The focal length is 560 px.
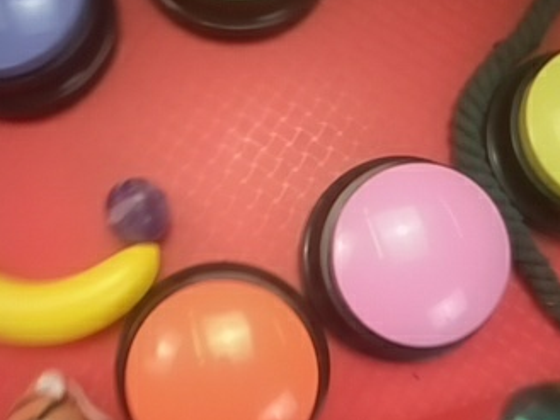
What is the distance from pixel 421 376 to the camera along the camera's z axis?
0.775ft

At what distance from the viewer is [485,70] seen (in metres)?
0.26

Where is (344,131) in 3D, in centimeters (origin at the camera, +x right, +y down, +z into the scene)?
(2.9, -3.5, 25.4)

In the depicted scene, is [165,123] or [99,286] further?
[165,123]

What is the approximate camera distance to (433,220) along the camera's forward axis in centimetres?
21.5

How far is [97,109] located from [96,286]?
80 mm

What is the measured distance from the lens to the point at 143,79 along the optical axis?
25.3 centimetres

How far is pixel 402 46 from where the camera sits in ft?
0.87

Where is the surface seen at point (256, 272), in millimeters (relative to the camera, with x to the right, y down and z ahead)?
(-10, 25, 227)

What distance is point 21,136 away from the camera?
24.4 cm

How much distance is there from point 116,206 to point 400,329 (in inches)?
4.72

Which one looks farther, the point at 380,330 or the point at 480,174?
the point at 480,174

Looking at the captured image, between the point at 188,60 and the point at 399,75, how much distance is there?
9.5 cm

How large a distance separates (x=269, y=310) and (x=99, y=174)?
96 mm

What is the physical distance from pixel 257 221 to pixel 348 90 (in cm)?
7.3

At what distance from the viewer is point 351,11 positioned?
26.7 cm

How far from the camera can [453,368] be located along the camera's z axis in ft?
0.78

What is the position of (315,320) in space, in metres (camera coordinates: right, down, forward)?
(0.015, 0.045, 0.227)

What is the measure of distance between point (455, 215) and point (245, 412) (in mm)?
109

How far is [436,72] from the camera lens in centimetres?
26.4
